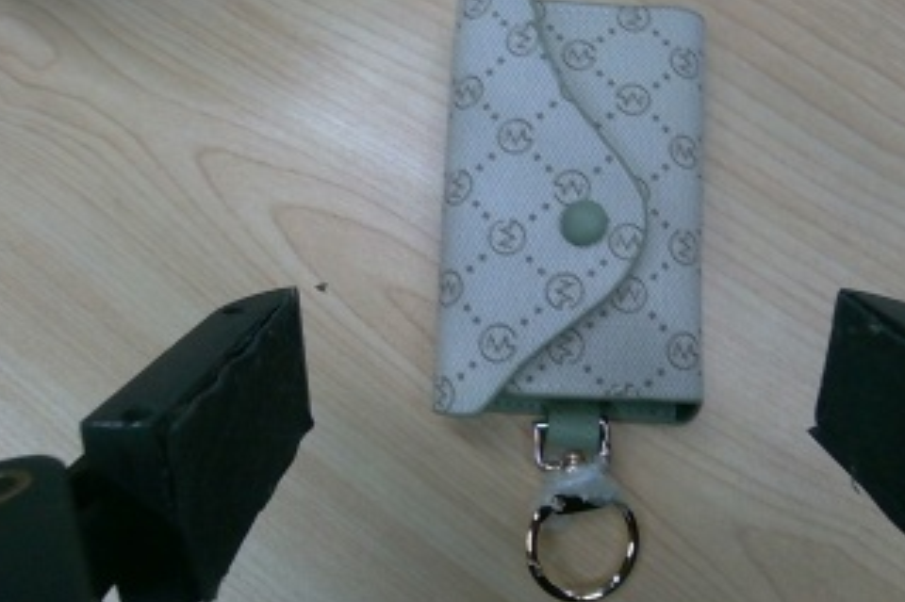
Jaw opening for the grey patterned pouch at pixel 569,284? Answer in centimeters.
6.0
Camera distance of the grey patterned pouch at pixel 569,284? Answer in centimeters.
13.7
Estimate the physical length of the grey patterned pouch at pixel 569,284 from the picture. Answer in centimeters.
11.4
